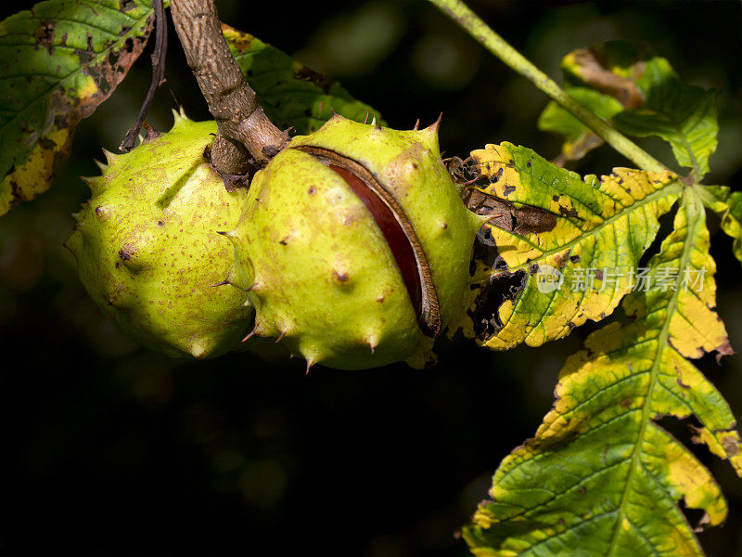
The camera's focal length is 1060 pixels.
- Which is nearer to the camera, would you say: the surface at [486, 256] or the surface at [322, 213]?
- The surface at [322, 213]
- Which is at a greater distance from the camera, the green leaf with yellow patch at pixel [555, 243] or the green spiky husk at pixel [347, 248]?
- The green leaf with yellow patch
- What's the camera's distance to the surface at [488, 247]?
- About 26.1 centimeters
